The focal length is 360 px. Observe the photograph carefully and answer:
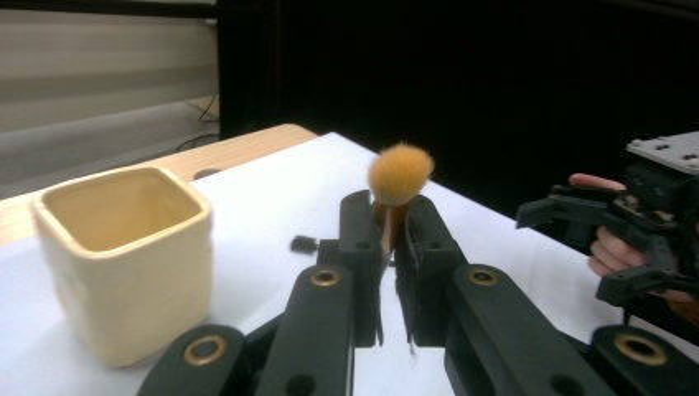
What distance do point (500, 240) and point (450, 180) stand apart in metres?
0.744

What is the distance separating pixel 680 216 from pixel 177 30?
5.594ft

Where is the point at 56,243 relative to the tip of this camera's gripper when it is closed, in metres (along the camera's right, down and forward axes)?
(-0.171, 0.018, 0.082)

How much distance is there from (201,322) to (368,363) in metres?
0.140

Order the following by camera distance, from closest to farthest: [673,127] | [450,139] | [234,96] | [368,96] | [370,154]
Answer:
[370,154], [673,127], [450,139], [368,96], [234,96]

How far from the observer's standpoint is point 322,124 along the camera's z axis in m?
1.446

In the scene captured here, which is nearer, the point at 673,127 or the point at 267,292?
the point at 267,292

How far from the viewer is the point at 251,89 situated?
143.3 centimetres

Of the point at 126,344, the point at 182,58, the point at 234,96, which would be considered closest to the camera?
the point at 126,344

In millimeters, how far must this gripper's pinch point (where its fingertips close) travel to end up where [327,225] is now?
323

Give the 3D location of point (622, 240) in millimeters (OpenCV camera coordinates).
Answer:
(245, 38, 317)

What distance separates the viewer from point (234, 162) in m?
0.538

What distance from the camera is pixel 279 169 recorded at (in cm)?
51.5

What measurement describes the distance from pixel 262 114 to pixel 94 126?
0.752 metres

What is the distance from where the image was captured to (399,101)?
1202 millimetres

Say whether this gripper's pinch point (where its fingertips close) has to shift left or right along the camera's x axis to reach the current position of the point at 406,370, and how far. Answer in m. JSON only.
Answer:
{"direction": "right", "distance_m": 0.037}

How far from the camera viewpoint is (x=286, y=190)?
473mm

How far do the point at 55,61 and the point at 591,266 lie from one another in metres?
1.565

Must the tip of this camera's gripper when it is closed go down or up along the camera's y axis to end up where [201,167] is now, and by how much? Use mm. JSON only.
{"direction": "up", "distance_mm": 50}

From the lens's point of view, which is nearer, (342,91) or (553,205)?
(553,205)

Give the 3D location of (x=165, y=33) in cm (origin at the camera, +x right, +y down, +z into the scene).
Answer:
(-74.7, -66.9, 144.7)

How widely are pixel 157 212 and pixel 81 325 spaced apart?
9.0 cm

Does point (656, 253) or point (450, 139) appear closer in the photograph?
point (656, 253)

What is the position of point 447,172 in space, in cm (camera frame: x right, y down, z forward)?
(33.3, -8.5, 120.1)

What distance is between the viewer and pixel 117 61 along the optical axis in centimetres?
134.4

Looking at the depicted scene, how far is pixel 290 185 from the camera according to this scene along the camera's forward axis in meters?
0.486

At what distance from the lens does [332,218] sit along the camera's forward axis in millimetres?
445
